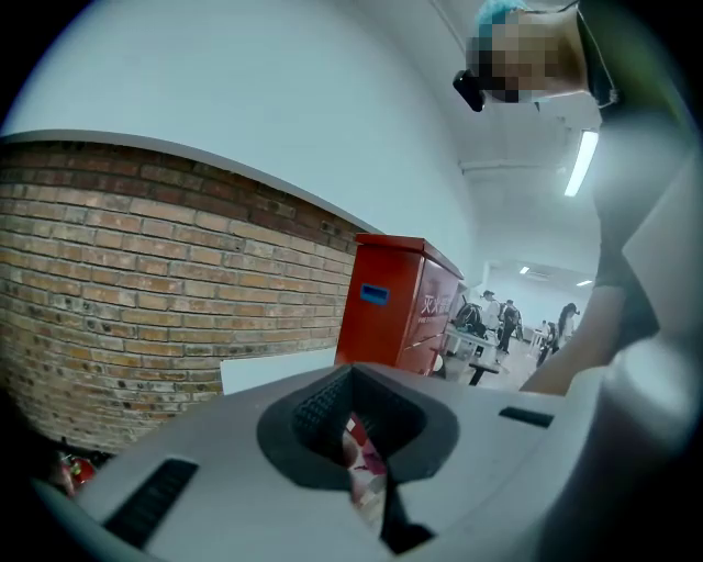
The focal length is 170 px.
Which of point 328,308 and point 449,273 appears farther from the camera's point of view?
point 328,308

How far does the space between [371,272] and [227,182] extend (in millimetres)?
569

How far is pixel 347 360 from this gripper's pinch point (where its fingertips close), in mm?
337

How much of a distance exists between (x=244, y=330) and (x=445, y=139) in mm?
2249

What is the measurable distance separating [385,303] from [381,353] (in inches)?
4.36

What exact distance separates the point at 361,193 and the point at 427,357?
2.281 feet

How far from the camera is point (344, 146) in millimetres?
583

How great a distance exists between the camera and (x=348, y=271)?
0.891 m

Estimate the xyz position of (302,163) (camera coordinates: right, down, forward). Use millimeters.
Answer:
(-168, -410, 491)

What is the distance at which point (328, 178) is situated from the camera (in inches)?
22.55

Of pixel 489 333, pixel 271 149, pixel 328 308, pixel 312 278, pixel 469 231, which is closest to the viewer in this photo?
pixel 271 149

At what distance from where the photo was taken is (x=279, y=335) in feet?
2.241

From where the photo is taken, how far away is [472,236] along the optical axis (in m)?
2.510

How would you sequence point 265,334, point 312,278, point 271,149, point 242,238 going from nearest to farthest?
point 271,149 → point 242,238 → point 265,334 → point 312,278

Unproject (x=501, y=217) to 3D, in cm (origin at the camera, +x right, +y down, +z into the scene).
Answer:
(291.7, -124.5, 247.6)

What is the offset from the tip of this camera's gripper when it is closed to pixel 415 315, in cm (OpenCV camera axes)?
(12.6, 1.7, 22.0)

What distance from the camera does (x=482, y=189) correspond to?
208.8 cm

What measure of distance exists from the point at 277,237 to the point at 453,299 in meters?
0.676

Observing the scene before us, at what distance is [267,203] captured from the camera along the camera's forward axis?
0.553m

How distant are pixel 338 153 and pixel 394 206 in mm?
431

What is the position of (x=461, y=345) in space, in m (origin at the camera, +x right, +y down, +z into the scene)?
(2.510, 1.449, 3.253)

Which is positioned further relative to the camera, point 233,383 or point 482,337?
point 482,337

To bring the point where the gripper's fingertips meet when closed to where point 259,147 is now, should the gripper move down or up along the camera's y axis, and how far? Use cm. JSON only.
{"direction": "up", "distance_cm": 46.2}

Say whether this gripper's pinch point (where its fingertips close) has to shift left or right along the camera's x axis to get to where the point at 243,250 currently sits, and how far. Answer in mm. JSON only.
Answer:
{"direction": "left", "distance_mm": 395}

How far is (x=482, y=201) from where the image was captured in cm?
238.4

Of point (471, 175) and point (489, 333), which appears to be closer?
point (471, 175)

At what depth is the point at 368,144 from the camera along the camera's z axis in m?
0.661
